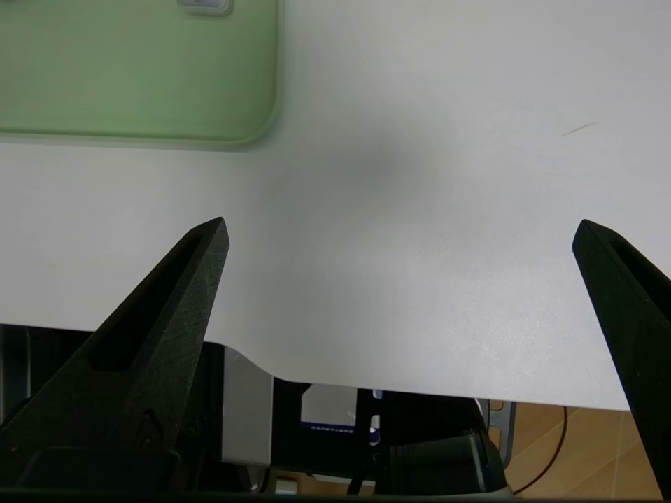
Pixel column 210, row 378 sits 45 cm from the camera.
The depth at pixel column 484, row 276 is 31 cm.
Pixel column 139, row 380 lies at roughly 8 cm from the camera.
Straight-line distance, pixel column 484, row 276 to pixel column 433, row 110: 12 cm.
Of the two, pixel column 131, row 119 and pixel column 640, row 88, the farther is pixel column 131, row 119.
In this image, the depth of pixel column 343, row 340 is roughly 32 cm.
Relative to the camera, pixel column 433, row 110 sits at a depth of 30 cm.
